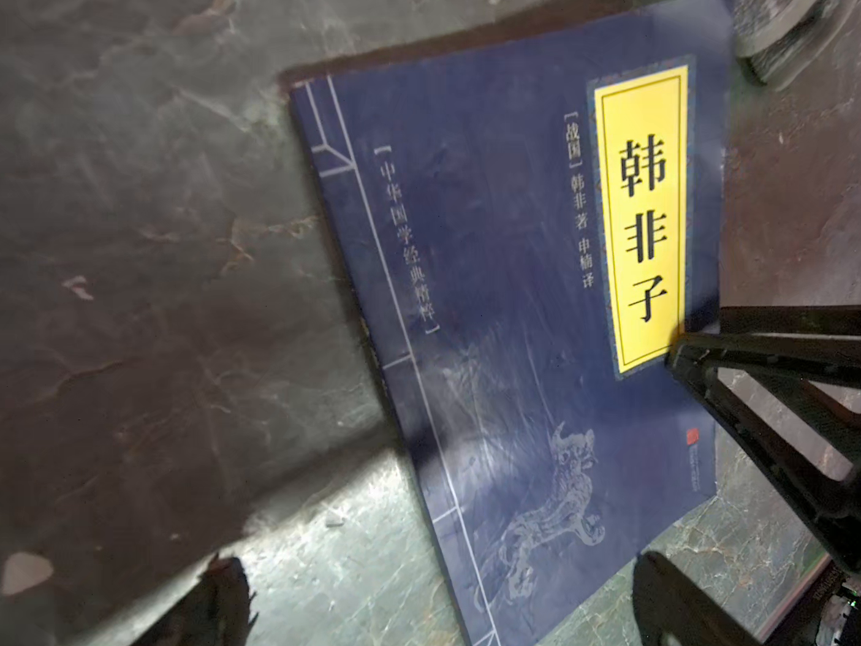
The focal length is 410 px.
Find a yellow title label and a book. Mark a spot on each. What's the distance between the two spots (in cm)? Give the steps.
Yellow title label: at (640, 108), depth ~ 13.3 cm
Book: at (521, 167), depth ~ 12.3 cm
Difference in the image plane ~ 4.6 cm
Depth difference = 13.3 - 12.3 = 1.0 cm
Total distance = sqrt(difference in the image plane**2 + depth difference**2) = sqrt(4.6**2 + 1.0**2) = 4.7 cm
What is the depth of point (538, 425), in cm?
14.3
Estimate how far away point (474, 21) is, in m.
0.125
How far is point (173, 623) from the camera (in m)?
0.073
